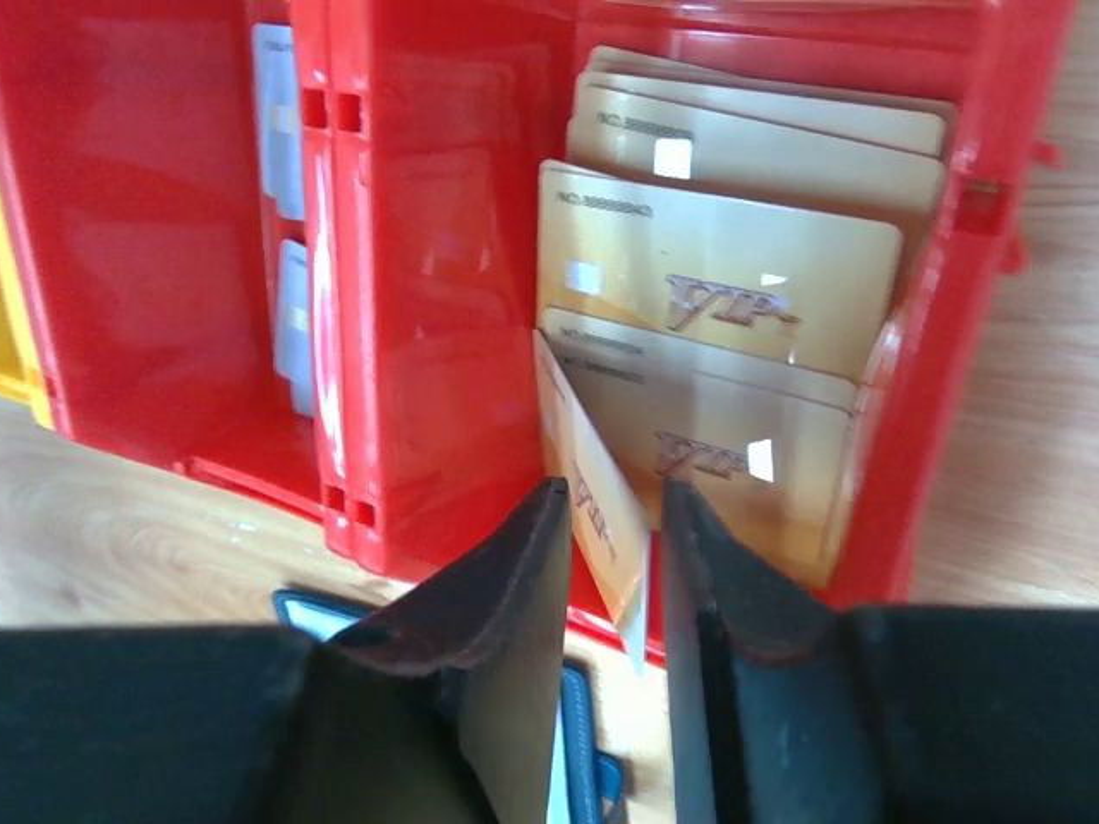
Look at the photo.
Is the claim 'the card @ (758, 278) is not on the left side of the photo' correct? yes
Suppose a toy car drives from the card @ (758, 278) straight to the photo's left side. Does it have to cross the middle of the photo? yes
